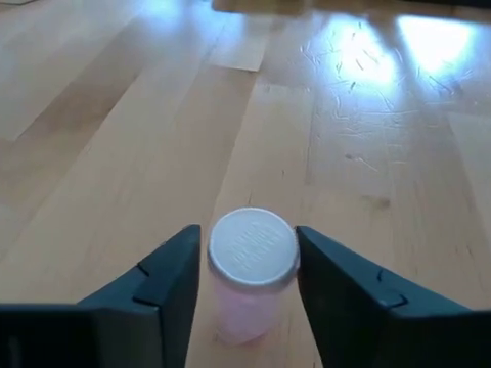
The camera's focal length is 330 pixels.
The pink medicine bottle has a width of 24 mm.
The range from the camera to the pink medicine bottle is 94 mm.
